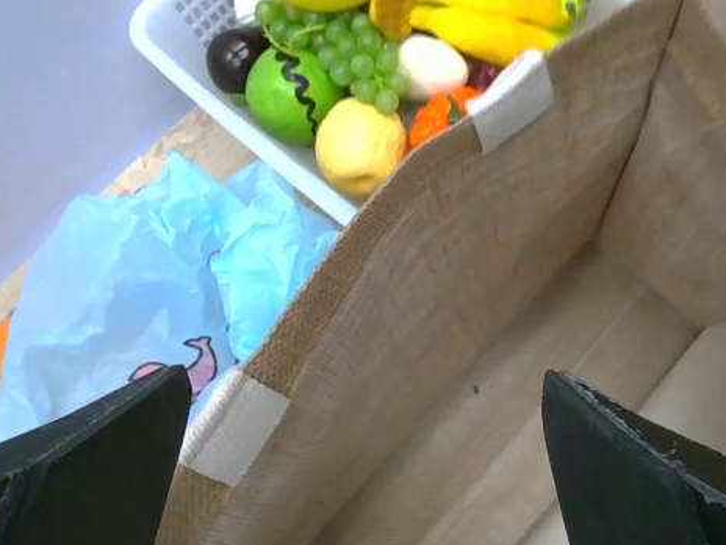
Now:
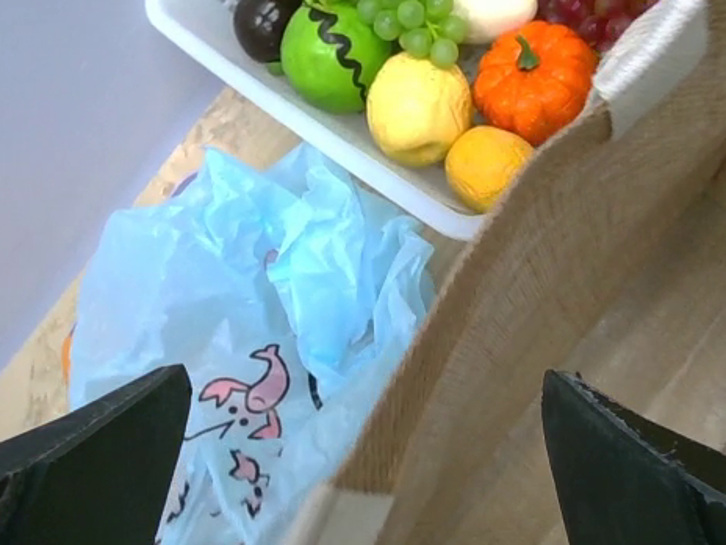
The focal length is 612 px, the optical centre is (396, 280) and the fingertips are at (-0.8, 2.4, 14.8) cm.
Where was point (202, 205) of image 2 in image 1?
[159, 201]
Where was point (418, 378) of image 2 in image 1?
[318, 304]
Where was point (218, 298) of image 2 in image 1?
[162, 284]
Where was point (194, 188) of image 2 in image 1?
[153, 188]
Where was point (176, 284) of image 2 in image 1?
[127, 265]
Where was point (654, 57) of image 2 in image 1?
[509, 91]
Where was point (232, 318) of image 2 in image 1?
[172, 306]
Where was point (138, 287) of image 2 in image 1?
[90, 264]
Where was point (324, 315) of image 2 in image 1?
[256, 308]
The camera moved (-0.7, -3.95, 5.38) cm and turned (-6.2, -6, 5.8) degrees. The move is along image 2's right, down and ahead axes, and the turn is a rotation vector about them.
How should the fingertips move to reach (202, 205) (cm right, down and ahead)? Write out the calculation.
In image 1: (159, 201)
Lens distortion: small
With the camera's turn undone = (159, 201) rotated by (6.2, 6, -5.8) degrees = (217, 157)
Shift in y = 157 - 205 = -48 px
Pixels from centre = 157 - 280 = -123 px
Depth = (focal length * move down - pixels from centre * move ahead) / shift = (612 * (-3.95) - (-123) * 5.38) / (-48) = (-2417.4 - (-661.74)) / (-48) = -1755.66 / (-48) = 36.6 cm
Right of the camera = (x - centre x) * depth / focal length = (202 - 396) * 36.6 / 612 = -11.6 cm
Down from the camera = (y - centre y) * depth / focal length = (205 - 280) * 36.6 / 612 = -4.5 cm
Offset = (right, down, depth) - fingertips = (-11.6, -4.5, 36.6) - (-0.8, 2.4, 14.8) = (-10.8, -6.9, 21.8) cm
Between the fingers? no
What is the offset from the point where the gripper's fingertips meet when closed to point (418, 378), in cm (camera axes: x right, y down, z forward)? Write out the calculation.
In image 1: (318, 304)
Lens distortion: small
With the camera's turn undone = (318, 304) rotated by (6.2, 6, -5.8) degrees = (382, 242)
Shift in y = 242 - 378 = -136 px
Pixels from centre = 242 - 280 = -38 px
Depth = (focal length * move down - pixels from centre * move ahead) / shift = (612 * (-3.95) - (-38) * 5.38) / (-136) = (-2417.4 - (-204.44)) / (-136) = -2212.96 / (-136) = 16.3 cm
Right of the camera = (x - centre x) * depth / focal length = (418 - 396) * 16.3 / 612 = 0.6 cm
Down from the camera = (y - centre y) * depth / focal length = (378 - 280) * 16.3 / 612 = 2.6 cm
Offset = (right, down, depth) - fingertips = (0.6, 2.6, 16.3) - (-0.8, 2.4, 14.8) = (1.4, 0.2, 1.5) cm
Between the fingers? maybe
